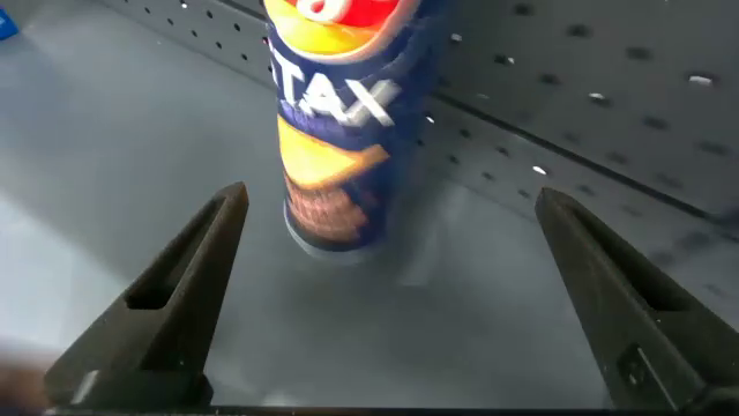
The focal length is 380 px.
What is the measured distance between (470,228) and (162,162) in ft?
0.761

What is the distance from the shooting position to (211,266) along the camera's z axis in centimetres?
9.2

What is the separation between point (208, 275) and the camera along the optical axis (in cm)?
9.0

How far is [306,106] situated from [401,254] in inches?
5.39

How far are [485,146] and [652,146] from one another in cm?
8.5

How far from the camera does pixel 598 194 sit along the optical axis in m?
0.221

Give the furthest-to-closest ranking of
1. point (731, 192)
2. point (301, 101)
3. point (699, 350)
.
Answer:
1. point (731, 192)
2. point (301, 101)
3. point (699, 350)

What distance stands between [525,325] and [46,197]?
13.05 inches

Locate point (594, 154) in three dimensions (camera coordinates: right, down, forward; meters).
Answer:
(0.124, -0.029, 0.205)

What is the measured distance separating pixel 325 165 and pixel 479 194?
141 mm

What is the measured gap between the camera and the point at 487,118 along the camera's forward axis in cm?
22.1

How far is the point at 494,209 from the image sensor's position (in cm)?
26.7

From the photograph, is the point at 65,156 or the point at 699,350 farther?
the point at 65,156

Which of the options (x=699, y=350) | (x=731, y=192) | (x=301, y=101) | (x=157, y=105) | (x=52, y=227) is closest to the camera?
(x=699, y=350)

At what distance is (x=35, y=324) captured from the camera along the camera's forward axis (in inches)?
8.31

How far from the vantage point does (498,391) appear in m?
0.212

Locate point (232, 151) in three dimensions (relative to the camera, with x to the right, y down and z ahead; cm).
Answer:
(-10.3, -4.2, 28.8)

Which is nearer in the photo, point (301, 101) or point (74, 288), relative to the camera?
point (301, 101)

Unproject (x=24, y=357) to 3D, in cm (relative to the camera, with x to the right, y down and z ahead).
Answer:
(-18.3, 8.1, 20.1)

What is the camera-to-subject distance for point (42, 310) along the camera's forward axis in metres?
0.216

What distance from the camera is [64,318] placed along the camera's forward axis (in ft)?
0.703

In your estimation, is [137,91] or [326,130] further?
[137,91]

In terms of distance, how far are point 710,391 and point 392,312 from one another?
0.177 m
